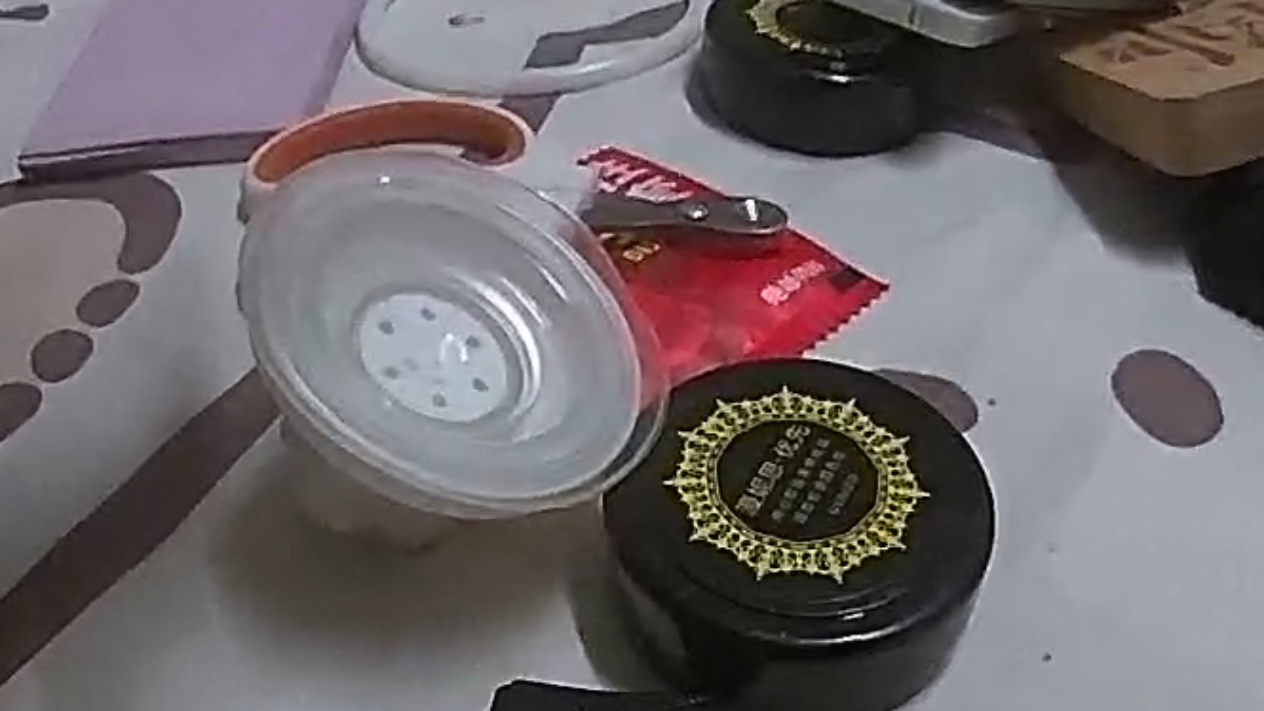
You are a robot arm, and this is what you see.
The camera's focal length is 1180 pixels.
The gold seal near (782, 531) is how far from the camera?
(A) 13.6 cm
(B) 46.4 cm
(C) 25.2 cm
(A) 13.6 cm

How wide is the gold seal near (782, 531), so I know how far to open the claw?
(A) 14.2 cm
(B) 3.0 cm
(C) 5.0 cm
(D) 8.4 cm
(B) 3.0 cm

